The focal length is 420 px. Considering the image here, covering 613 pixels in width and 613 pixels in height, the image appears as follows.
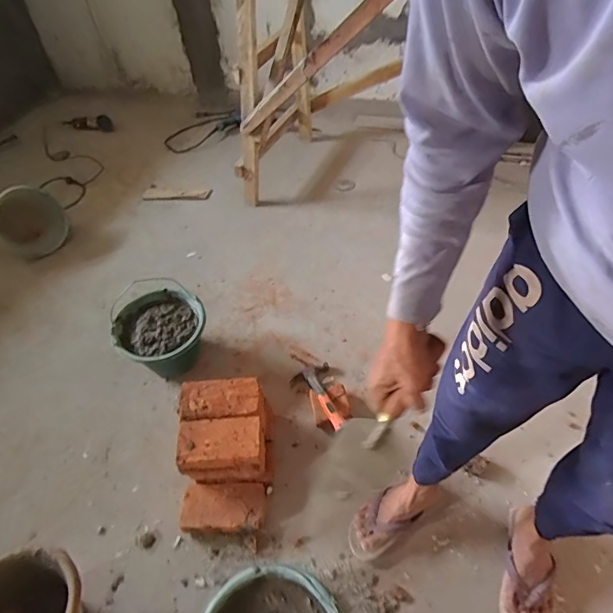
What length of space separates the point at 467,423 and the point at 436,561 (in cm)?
48.4

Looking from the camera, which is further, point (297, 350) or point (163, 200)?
point (163, 200)

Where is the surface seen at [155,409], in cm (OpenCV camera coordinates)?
(-42.7, 29.1, 119.9)

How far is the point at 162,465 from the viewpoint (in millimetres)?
1109

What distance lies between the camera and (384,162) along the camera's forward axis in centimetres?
195.3

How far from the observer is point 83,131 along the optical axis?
207.8cm

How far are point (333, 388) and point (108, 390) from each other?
0.646 m

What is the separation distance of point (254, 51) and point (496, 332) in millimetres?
1416

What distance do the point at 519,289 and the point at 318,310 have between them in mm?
967

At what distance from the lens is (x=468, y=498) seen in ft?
3.349

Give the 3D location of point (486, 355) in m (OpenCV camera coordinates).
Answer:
(0.245, 0.067, 0.578)

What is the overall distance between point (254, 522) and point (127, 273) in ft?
3.341

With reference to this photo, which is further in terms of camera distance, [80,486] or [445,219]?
[80,486]

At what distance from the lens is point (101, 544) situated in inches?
38.43

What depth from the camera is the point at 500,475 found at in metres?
1.046

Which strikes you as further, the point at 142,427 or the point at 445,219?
the point at 142,427

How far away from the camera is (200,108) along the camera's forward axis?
8.007ft

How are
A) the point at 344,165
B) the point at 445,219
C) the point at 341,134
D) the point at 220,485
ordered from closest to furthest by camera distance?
1. the point at 445,219
2. the point at 220,485
3. the point at 344,165
4. the point at 341,134

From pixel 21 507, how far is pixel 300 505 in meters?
0.678

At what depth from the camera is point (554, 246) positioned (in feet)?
1.283

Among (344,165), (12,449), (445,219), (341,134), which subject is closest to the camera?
(445,219)

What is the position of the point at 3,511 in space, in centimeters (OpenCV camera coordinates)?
(-72.7, 49.1, 101.8)

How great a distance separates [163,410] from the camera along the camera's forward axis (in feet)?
3.933
